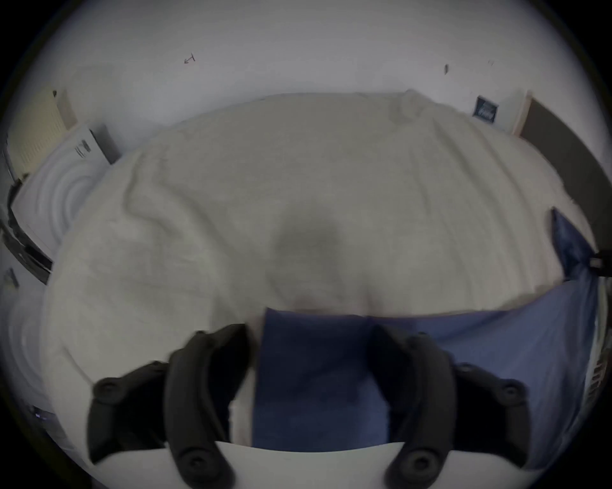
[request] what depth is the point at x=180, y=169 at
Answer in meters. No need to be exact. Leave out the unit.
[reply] 0.21
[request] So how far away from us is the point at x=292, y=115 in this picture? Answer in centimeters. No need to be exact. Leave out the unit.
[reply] 28
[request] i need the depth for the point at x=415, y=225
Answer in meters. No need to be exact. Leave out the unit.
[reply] 0.14
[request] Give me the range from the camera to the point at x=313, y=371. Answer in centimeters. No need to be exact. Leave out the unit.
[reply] 9
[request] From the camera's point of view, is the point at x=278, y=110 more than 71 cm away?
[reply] no
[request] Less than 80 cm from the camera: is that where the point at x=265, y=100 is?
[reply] yes
